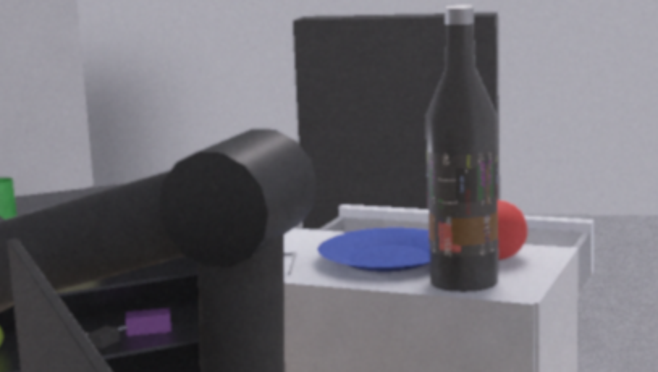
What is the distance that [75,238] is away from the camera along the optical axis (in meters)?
0.955

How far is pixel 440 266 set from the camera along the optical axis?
122.3 cm

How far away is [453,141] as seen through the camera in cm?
118.2

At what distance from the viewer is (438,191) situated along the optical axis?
3.951ft

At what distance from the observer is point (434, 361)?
48.39 inches

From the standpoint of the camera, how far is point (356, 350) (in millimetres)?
1263

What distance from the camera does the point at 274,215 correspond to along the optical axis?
89.3 cm

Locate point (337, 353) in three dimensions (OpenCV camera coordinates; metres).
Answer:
(0.009, 0.187, 1.274)

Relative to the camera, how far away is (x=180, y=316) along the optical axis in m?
2.941

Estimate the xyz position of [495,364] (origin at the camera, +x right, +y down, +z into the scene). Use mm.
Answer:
(177, 190, 1201)
